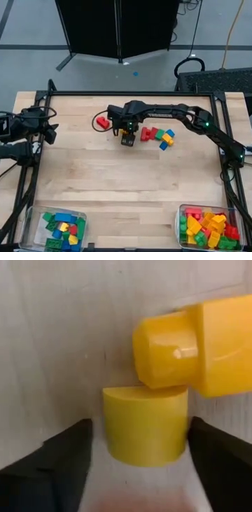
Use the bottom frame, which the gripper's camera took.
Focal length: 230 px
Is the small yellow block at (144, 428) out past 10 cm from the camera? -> No
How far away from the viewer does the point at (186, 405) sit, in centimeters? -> 9.0 cm
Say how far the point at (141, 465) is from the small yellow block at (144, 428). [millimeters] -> 16 mm
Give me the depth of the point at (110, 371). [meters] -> 0.101 m
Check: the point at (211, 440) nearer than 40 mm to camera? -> No
